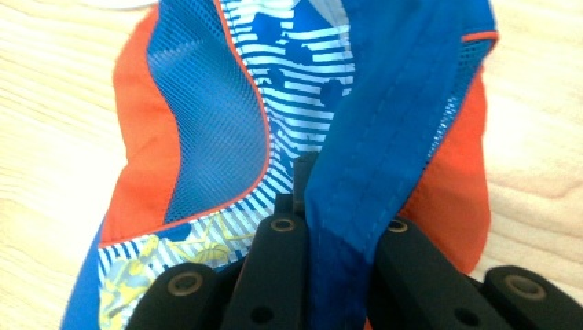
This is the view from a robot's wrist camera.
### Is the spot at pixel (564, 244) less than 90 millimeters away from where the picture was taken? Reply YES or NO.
NO

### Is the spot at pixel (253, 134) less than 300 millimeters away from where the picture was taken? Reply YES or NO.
YES

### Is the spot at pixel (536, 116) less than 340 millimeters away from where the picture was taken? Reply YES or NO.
YES

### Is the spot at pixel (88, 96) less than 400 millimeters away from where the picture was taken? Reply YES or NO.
YES

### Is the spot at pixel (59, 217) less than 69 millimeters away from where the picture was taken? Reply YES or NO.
NO

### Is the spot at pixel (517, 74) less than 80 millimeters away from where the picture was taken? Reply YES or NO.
NO

